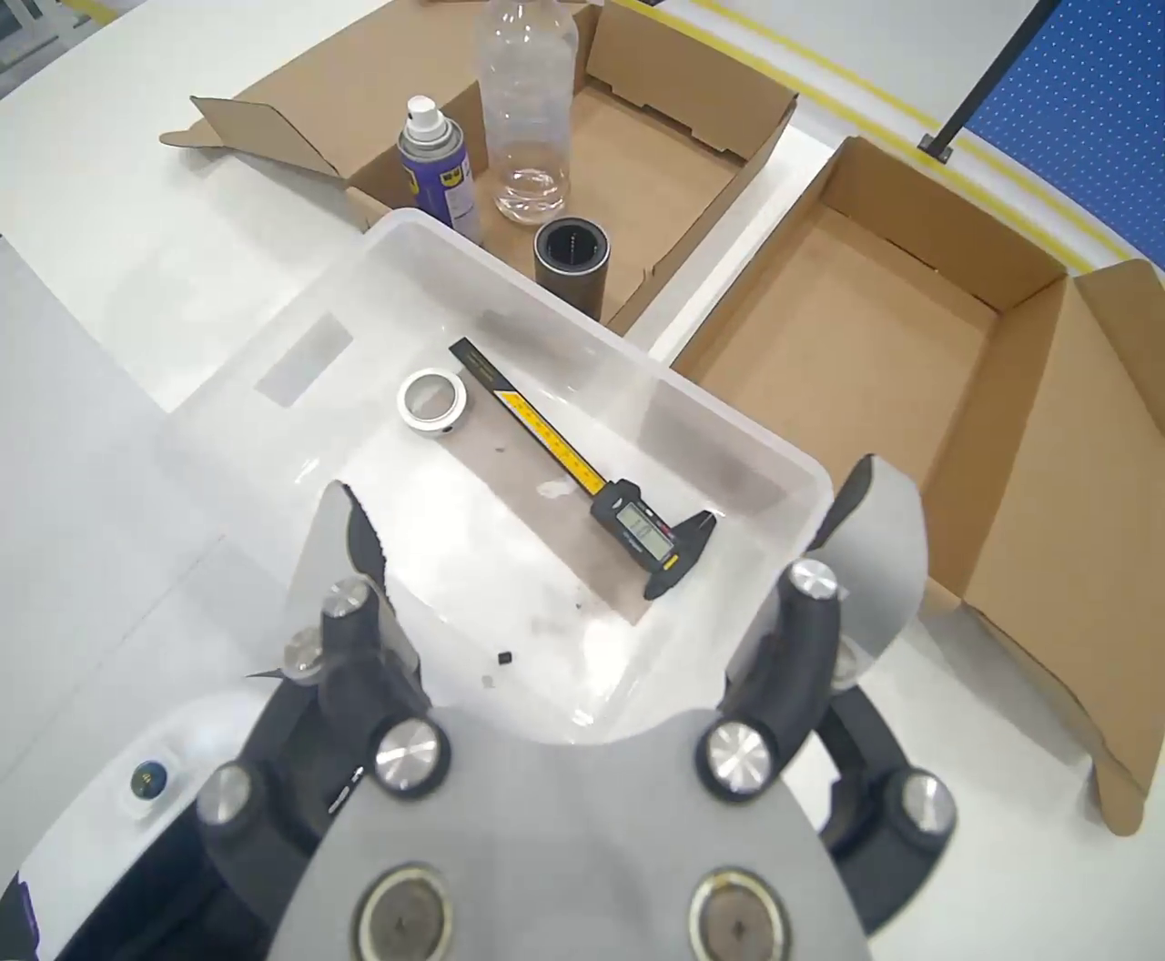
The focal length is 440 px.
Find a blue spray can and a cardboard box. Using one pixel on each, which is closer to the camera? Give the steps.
Blue spray can: pixel (434, 158), depth: about 27.3 cm
Cardboard box: pixel (673, 125), depth: about 42.4 cm
Compare the depths: 27.3 < 42.4
Answer: blue spray can
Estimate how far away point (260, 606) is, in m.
0.275
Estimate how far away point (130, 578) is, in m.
0.277
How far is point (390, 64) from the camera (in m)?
0.386
